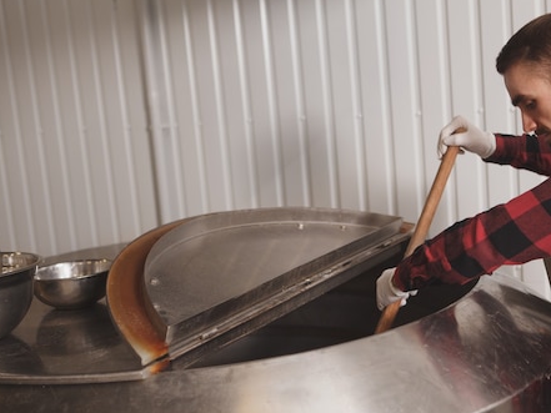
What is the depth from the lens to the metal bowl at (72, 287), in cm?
175.9
